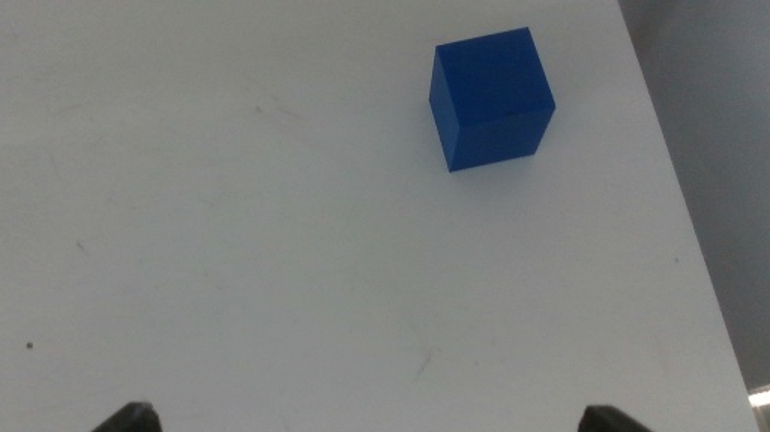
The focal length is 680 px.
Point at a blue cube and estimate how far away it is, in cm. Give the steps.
Pixel: (490, 96)
Edges: (478, 38), (504, 159)
Size in pixels = sqrt((504 - 478)**2 + (159 - 38)**2) = 124 px
Physical size ~ 6.7 cm
Depth = focal length * physical size / size in pixels = 680 * 6.7 / 124 = 36.7 cm
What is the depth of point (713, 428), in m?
0.336
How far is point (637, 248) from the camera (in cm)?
36.9
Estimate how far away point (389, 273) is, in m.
0.375
